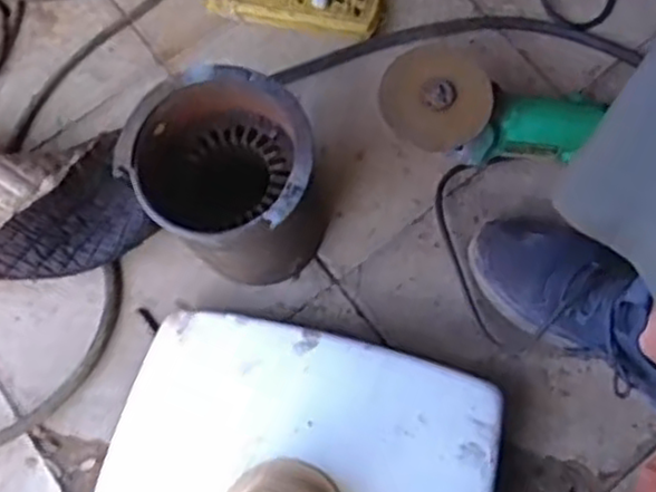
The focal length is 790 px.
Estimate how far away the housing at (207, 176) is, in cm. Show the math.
Endpoints: (231, 65), (231, 281)
Real span ≈ 18.9 cm
Span in the image = 281 - 65 = 216 px
Depth = focal length * real span / span in the image = 790 * 18.9 / 216 = 69.1 cm
